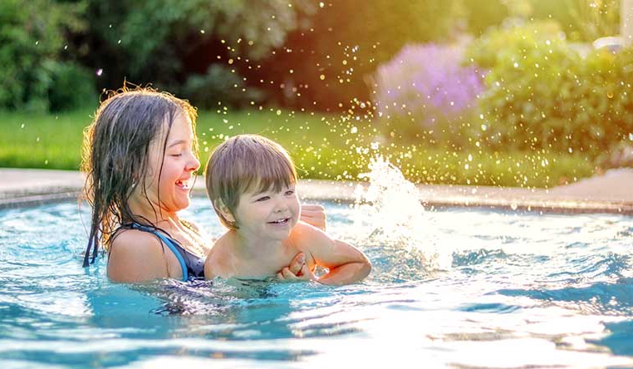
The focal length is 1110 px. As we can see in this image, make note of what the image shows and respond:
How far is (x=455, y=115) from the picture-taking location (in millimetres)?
11371

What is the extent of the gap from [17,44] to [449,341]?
42.7 feet

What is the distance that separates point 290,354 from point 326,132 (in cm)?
1185

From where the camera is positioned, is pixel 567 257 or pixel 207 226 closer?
pixel 567 257

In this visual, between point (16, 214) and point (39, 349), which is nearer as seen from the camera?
point (39, 349)

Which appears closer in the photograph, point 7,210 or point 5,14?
point 7,210

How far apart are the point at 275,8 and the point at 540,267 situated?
12.9 metres

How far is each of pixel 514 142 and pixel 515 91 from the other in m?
0.50

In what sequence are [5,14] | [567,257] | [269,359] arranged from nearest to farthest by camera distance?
[269,359] < [567,257] < [5,14]

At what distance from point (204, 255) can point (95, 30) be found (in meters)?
14.0

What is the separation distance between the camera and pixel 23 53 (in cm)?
1575

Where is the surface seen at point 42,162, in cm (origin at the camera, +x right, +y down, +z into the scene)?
(-250, -20, 1008)

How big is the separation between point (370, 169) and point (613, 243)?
434cm

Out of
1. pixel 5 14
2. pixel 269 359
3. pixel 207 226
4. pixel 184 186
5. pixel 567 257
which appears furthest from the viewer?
pixel 5 14

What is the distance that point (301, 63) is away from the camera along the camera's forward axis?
1899 cm

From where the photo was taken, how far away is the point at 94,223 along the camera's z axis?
14.0 ft

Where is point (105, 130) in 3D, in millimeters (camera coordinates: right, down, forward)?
(-815, -208, 4274)

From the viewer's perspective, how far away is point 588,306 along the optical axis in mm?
4243

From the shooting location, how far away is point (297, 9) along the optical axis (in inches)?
728

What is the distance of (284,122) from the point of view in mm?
16595

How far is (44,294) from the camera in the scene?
443 cm

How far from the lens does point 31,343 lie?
3529 millimetres

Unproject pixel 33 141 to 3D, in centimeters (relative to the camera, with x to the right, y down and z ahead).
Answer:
(-311, -47, 1213)
